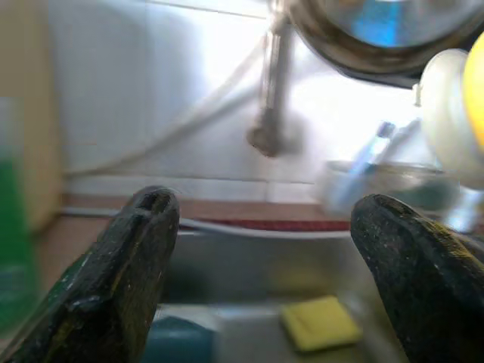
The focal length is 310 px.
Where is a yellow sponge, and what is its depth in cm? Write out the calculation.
Position in the image: (318, 324)
Edge pixels: (316, 300), (327, 347)
Apparent span = √((327 - 316)² + (347 - 300)²) = 48 px
Physical span ≈ 6.7 cm
Distance = focal length · physical span / apparent span = 310 · 6.7 / 48 = 43.3 cm
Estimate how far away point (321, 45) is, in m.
0.41
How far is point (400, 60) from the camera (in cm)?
40.1
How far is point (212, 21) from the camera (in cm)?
40.7
